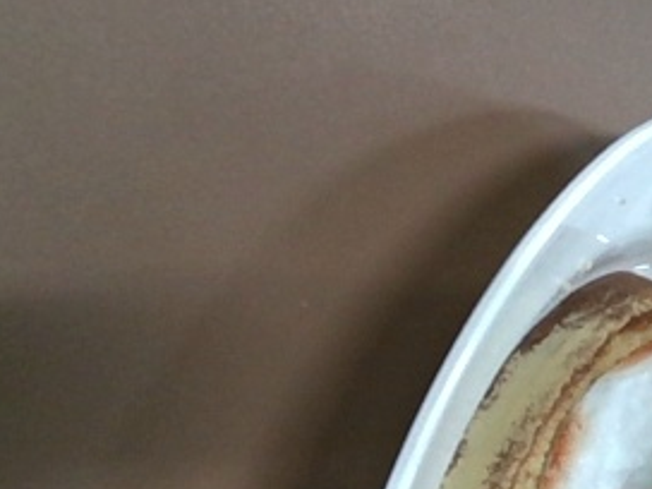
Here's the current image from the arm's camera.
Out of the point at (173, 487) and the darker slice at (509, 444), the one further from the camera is the darker slice at (509, 444).
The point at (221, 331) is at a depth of 154mm.
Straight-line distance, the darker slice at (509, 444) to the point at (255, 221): 68mm.
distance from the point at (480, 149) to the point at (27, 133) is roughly 95mm
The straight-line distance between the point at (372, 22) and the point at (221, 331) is 60mm.
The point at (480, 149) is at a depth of 191mm.
